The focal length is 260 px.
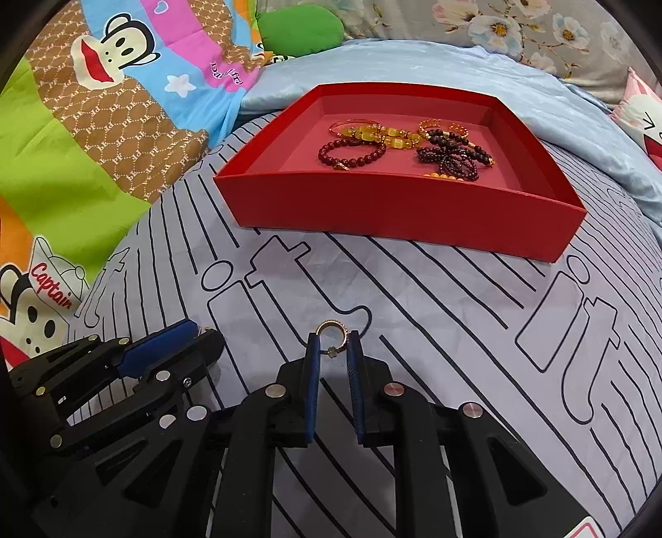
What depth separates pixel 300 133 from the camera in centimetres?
25.5

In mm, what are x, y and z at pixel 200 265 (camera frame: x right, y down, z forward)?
(-100, -10, 175)

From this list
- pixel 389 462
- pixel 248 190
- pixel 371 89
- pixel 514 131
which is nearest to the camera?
pixel 389 462

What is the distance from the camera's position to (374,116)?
28.2 centimetres

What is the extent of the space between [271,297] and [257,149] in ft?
0.419

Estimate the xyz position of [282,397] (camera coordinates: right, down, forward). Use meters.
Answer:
(-0.016, 0.038, 0.075)

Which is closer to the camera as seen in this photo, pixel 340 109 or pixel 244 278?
pixel 244 278

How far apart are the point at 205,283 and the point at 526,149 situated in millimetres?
290

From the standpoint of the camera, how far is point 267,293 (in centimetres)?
15.2

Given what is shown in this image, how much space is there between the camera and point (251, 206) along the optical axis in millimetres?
166

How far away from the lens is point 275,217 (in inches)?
6.70

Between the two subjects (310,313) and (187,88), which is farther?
(187,88)

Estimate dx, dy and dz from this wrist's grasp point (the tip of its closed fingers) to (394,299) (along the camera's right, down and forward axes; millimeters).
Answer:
(33, -25, 8)

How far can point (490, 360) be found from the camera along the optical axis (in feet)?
0.356

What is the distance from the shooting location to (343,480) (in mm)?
90

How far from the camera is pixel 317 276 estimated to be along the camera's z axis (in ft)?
0.503

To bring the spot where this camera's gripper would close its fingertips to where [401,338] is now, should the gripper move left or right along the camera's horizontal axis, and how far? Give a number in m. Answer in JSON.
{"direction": "right", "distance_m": 0.034}

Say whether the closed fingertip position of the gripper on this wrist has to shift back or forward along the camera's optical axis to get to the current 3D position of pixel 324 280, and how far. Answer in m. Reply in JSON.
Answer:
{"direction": "forward", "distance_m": 0.022}

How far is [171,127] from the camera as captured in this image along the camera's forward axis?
306mm

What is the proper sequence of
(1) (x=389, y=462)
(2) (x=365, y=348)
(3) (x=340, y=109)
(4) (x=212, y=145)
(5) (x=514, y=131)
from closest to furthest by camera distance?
(1) (x=389, y=462), (2) (x=365, y=348), (5) (x=514, y=131), (3) (x=340, y=109), (4) (x=212, y=145)

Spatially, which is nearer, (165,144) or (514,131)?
(514,131)

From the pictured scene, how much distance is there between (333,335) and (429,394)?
57 millimetres

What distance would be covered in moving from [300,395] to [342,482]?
0.185ft

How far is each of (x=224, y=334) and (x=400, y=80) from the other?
1.360ft

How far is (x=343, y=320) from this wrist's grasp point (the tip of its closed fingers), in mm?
16

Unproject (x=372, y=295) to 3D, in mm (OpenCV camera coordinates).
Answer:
(22, 9, 141)

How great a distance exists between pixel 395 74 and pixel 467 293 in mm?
402
